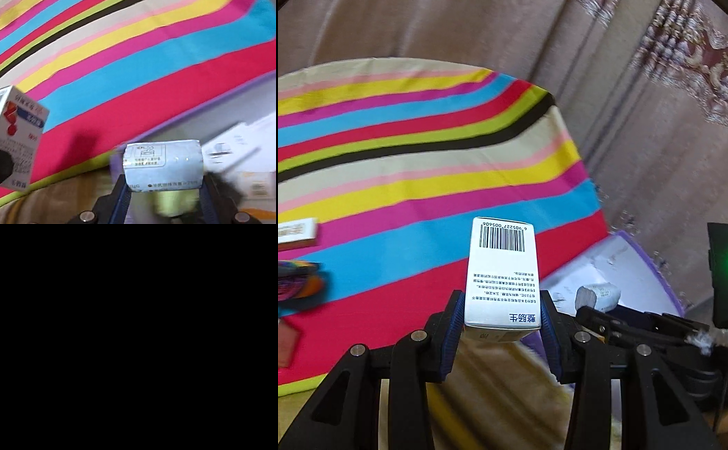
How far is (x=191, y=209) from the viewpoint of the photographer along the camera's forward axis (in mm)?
189

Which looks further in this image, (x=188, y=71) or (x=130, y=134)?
(x=188, y=71)

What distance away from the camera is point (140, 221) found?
0.527 feet

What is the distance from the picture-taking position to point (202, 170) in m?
0.103

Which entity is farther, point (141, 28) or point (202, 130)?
point (141, 28)

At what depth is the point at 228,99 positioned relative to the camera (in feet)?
0.621

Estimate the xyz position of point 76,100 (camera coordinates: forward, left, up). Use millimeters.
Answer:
(248, 81, 16)

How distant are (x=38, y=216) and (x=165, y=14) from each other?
0.339 metres

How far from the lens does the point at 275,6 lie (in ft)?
2.039

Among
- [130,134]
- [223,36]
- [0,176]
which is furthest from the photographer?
[223,36]

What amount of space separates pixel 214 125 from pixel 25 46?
1.568 ft

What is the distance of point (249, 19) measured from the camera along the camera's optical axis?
24.6 centimetres

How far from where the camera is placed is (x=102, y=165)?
19.7 cm

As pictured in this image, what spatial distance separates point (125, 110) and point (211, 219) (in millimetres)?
154

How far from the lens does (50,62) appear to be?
0.327m

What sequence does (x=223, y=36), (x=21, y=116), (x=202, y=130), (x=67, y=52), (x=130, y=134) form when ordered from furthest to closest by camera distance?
(x=67, y=52), (x=223, y=36), (x=202, y=130), (x=130, y=134), (x=21, y=116)

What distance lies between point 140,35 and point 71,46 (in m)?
0.134

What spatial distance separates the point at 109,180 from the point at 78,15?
1.294 ft

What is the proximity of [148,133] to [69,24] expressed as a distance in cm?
35.4

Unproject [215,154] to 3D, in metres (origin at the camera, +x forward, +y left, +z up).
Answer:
(0.229, -0.097, -0.053)

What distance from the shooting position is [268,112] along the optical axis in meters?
0.258

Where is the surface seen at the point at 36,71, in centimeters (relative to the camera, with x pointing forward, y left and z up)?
(32.7, 18.9, 7.7)
